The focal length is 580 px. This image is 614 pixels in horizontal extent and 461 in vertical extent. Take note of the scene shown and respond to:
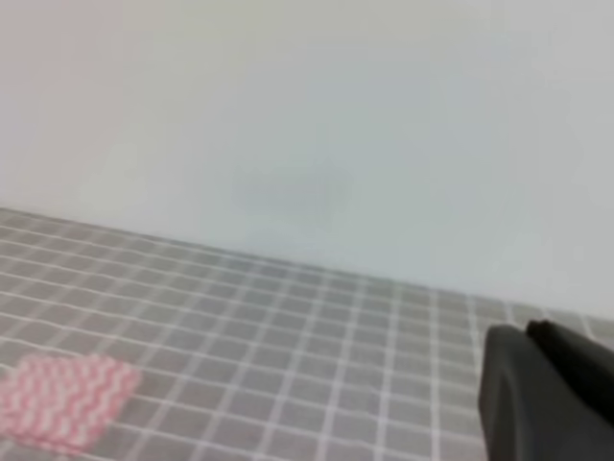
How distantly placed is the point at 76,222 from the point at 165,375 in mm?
380

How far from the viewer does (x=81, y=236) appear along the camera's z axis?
797 mm

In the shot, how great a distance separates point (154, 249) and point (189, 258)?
51mm

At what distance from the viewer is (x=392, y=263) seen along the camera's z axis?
78.1 cm

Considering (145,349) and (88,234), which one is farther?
(88,234)

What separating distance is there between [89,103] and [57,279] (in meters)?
0.237

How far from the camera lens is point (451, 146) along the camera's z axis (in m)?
0.689

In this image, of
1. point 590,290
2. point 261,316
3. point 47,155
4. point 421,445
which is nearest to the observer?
point 421,445

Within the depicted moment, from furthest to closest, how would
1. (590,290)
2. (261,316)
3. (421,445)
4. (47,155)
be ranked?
(47,155), (590,290), (261,316), (421,445)

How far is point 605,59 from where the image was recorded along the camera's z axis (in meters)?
0.616

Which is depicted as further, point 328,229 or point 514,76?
point 328,229

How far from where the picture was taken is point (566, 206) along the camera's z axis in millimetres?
696

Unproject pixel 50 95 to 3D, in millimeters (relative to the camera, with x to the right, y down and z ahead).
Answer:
(-323, -199, 772)

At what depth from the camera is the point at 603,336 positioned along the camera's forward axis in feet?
2.328

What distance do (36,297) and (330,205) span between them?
36.5 cm

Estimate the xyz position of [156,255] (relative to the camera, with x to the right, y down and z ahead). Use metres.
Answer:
(-0.185, 0.011, 0.773)

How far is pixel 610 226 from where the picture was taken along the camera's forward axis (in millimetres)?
695

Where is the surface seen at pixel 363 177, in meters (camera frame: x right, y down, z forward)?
(0.084, -0.088, 0.731)

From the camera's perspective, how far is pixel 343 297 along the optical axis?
28.75 inches

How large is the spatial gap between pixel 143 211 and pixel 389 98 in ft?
1.241

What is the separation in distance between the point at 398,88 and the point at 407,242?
0.199 meters

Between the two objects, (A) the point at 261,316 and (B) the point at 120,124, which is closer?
(A) the point at 261,316

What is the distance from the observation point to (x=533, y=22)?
0.613m
